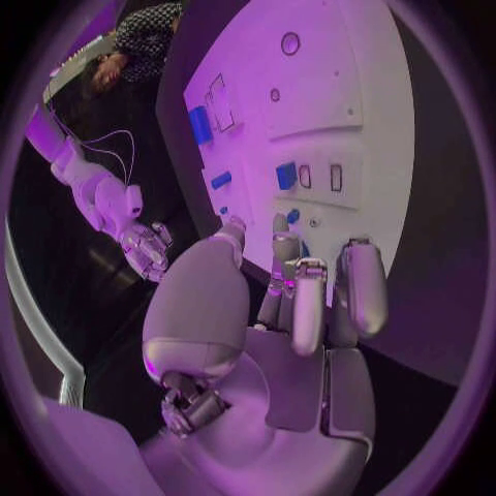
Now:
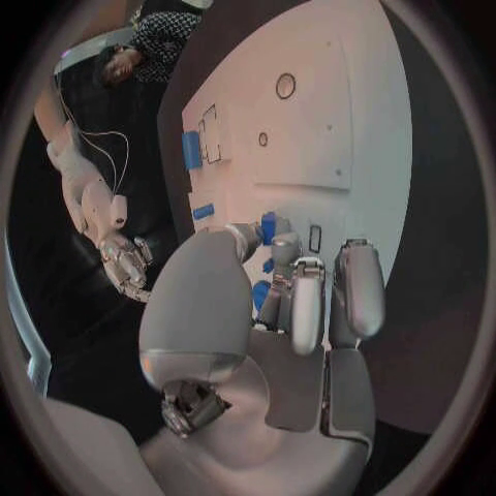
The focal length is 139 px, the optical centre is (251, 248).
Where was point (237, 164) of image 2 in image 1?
[250, 125]
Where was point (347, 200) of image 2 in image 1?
[361, 138]
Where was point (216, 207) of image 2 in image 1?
[233, 172]
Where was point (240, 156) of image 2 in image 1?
[252, 117]
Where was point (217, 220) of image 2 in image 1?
[234, 186]
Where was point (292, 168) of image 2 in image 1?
[307, 116]
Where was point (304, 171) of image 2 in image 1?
[318, 116]
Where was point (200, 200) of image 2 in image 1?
[216, 171]
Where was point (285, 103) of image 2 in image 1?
[292, 59]
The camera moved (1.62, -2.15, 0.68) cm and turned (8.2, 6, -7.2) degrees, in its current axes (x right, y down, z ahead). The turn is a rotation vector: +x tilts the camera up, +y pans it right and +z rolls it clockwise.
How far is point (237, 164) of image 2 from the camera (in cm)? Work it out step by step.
Match in image 1: (250, 125)
Lens distortion: too large to triangulate
Depth ≈ 18.4 cm
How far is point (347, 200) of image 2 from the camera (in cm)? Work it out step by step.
Match in image 1: (361, 138)
Lens distortion: too large to triangulate
Depth ≈ 10.2 cm
